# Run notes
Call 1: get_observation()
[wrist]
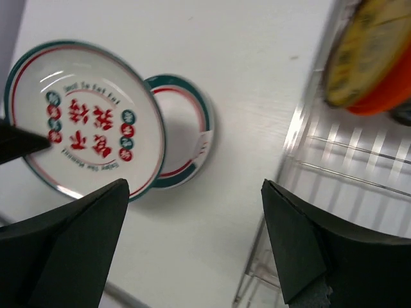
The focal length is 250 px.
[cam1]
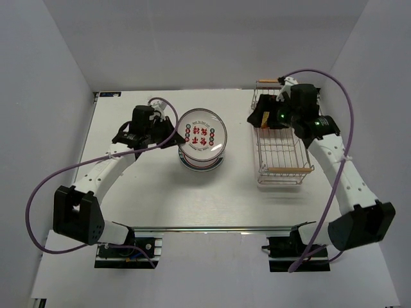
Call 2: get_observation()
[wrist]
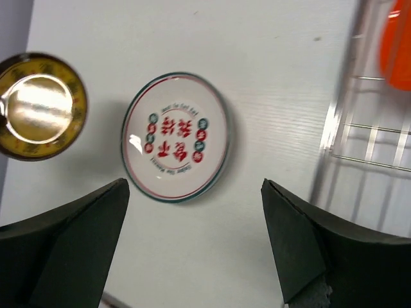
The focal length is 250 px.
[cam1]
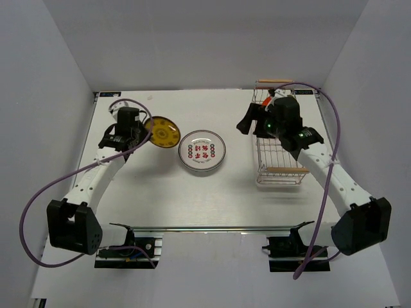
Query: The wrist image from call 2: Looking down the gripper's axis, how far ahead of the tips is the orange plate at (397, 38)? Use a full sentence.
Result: The remaining forward travel before the fingers are even with the orange plate at (397, 38) is 170 millimeters.
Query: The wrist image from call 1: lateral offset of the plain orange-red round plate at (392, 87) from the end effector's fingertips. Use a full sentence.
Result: The side-to-side move that centers the gripper on the plain orange-red round plate at (392, 87) is 178 millimeters right.
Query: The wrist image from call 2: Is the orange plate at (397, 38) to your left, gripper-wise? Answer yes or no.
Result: no
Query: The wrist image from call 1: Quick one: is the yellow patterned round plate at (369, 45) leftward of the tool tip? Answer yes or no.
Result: no
